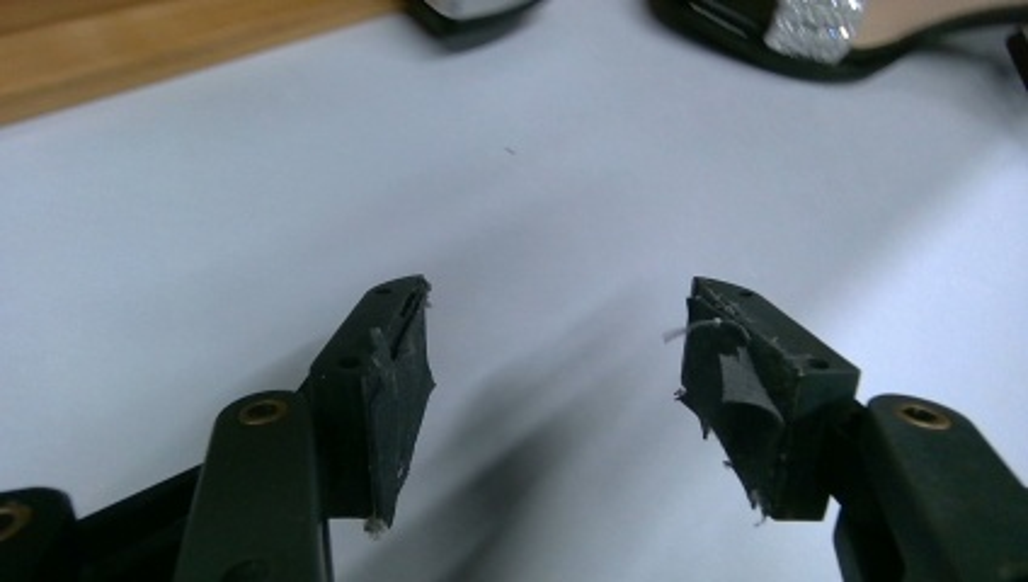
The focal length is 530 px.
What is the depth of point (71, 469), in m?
0.108
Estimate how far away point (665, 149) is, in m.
0.185
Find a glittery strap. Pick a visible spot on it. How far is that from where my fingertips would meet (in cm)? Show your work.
Where the fingertips would meet: at (559, 326), depth ≈ 11.4 cm
Glittery strap: at (811, 30), depth ≈ 19.8 cm
Forward = object depth − fingertip depth = 19.8 − 11.4 = 8.4 cm
Right of the fingertips ≈ 10.3 cm
Down from the fingertips ≈ -10.6 cm
Total distance = √(forward² + right² + down²) = √(8.4² + 10.3² + (-10.6)²) = 17.0 cm
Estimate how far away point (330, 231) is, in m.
0.145
